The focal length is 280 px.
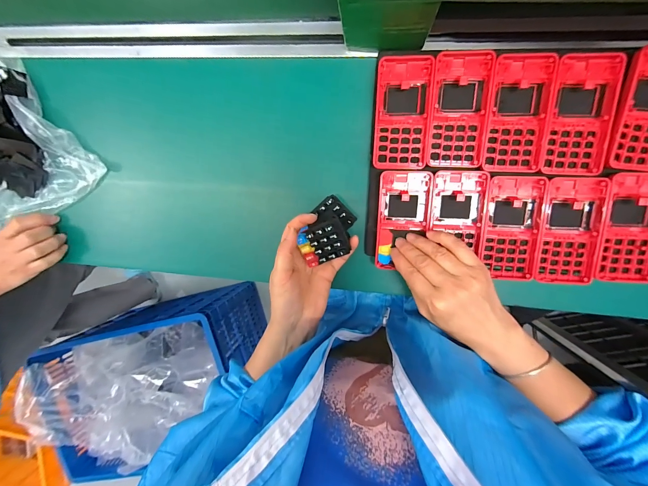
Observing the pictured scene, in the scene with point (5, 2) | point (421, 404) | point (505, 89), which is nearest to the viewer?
point (421, 404)

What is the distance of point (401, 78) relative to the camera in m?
0.332

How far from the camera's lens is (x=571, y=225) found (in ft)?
1.112

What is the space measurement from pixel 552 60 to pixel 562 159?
0.347ft

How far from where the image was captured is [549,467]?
22.7 centimetres

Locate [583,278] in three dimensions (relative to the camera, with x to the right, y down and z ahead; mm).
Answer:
(309, 43, 337)

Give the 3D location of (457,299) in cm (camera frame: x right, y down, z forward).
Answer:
(13.6, 5.8, 28.7)

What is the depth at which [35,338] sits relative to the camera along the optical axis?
0.725 meters

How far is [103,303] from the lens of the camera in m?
1.067

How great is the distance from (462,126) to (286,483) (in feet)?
1.248

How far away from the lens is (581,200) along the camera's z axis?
323mm

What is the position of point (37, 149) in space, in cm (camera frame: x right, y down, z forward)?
(-40.7, -13.2, 40.0)

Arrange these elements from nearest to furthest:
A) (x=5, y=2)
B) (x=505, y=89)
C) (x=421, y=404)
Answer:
1. (x=421, y=404)
2. (x=505, y=89)
3. (x=5, y=2)

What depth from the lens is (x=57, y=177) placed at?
426 mm

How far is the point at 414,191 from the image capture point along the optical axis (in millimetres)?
351

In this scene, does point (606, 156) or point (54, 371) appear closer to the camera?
point (606, 156)

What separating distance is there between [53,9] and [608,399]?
0.920m

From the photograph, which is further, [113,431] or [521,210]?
[113,431]

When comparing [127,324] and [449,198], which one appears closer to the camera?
[449,198]

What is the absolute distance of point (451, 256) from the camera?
30.4cm

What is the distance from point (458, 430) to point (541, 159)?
0.292 meters

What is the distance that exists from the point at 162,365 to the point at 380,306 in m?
0.906

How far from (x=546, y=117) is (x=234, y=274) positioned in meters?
0.655
